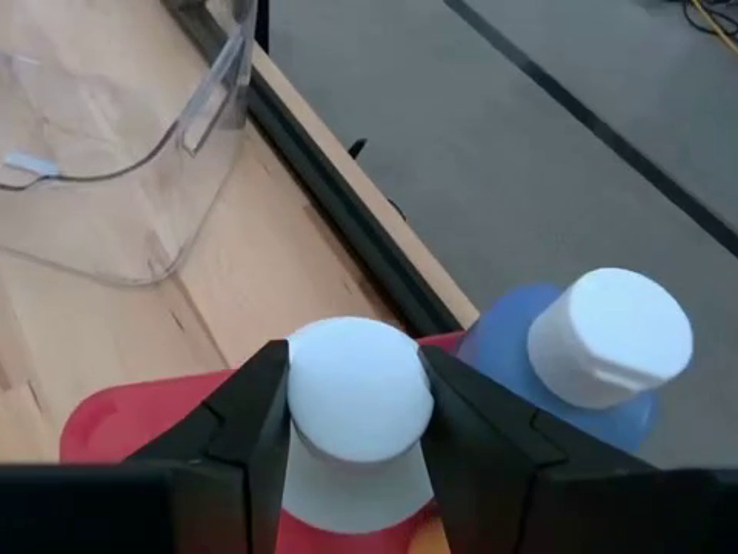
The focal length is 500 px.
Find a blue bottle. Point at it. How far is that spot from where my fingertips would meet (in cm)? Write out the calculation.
Where the fingertips would meet: at (357, 365), depth ≈ 10.9 cm
Blue bottle: at (606, 347), depth ≈ 10.4 cm
Forward = object depth - fingertip depth = 10.4 - 10.9 = -0.5 cm
Right of the fingertips ≈ 5.2 cm
Down from the fingertips ≈ -0.5 cm
Straight-line distance = √(forward² + right² + down²) = √((-0.5)² + 5.2² + (-0.5)²) = 5.2 cm
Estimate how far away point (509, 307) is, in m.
0.135
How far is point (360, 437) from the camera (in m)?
0.084
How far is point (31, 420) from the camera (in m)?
0.245
